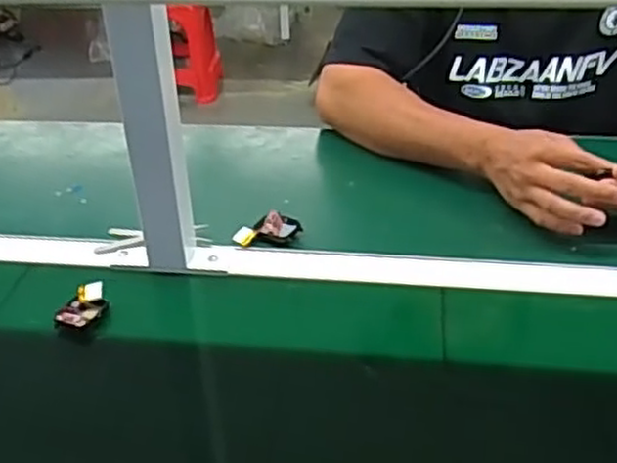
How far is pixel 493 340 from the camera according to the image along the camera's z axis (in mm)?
1052

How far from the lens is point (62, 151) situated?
2.965 feet

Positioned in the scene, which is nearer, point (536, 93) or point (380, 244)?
point (380, 244)

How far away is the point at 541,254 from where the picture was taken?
0.72 metres

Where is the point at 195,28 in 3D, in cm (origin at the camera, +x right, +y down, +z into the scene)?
(-43.4, -76.8, 279.2)

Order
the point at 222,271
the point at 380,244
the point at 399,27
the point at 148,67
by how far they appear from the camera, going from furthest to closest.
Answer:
the point at 399,27 → the point at 380,244 → the point at 222,271 → the point at 148,67

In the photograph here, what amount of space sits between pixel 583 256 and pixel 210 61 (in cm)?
237.4

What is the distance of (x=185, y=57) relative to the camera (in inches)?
110.83

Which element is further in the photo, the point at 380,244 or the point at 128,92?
the point at 380,244

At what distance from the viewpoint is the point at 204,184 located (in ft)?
2.63

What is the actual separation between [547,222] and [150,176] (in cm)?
38.5

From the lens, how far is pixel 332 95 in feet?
3.01

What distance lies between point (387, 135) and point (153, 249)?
324mm

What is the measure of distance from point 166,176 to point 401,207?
0.955ft

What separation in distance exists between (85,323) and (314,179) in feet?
1.09

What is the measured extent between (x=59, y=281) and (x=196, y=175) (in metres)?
0.20

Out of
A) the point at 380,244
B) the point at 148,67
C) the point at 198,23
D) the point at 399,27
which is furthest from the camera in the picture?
the point at 198,23

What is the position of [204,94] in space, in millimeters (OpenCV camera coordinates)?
(-413, -542, 2897)

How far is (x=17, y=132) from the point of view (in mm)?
986

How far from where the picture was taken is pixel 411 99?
2.759ft

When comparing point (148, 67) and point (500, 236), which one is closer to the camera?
point (148, 67)

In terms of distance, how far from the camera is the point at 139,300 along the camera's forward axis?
0.67m

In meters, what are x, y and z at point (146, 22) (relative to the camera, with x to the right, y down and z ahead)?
(-0.126, -0.162, 0.568)
